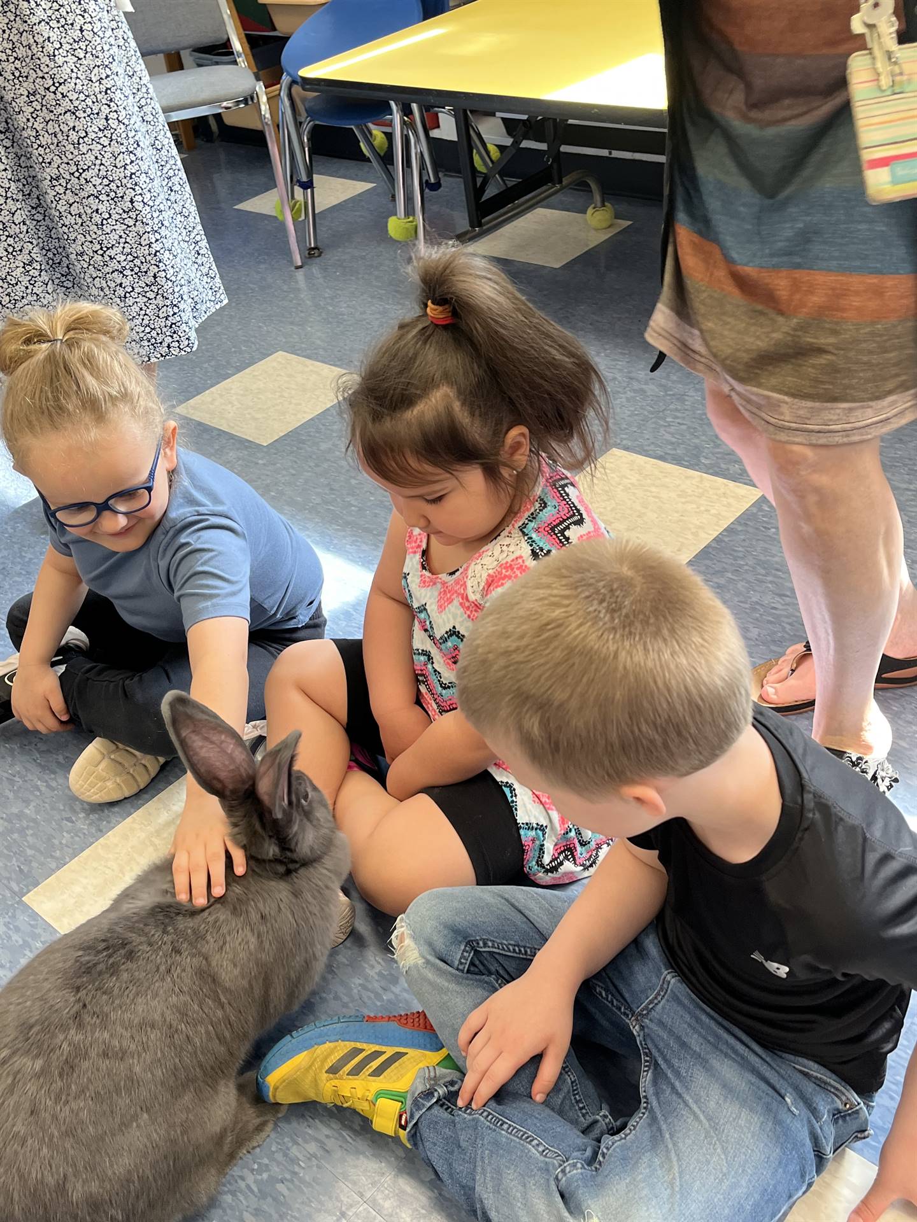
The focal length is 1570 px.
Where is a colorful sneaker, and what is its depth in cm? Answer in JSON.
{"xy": [356, 1065], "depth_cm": 127.3}
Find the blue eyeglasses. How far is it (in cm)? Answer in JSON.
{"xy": [110, 505], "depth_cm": 142.9}
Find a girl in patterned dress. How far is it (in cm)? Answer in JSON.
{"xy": [432, 582], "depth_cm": 142.2}
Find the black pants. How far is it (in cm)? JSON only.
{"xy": [146, 671], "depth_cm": 161.7}
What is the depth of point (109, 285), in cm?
188.6
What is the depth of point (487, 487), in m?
1.32
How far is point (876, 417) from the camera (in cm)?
124.6
